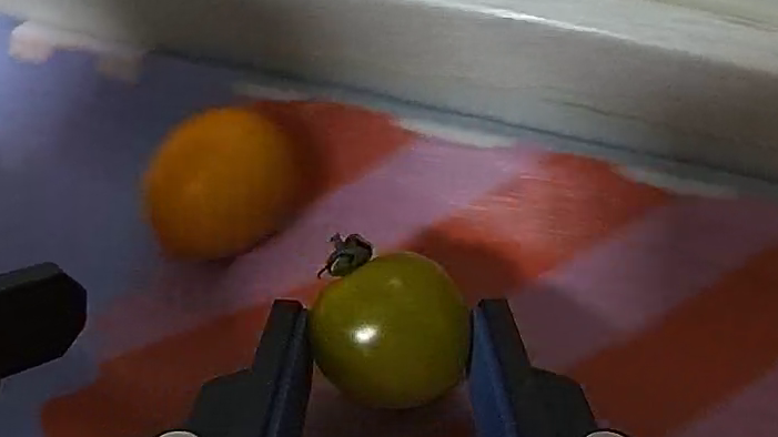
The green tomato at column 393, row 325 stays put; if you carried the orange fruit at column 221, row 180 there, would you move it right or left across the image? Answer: right
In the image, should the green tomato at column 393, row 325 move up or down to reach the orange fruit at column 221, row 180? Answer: up
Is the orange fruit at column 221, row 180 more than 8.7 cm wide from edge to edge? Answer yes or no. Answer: no
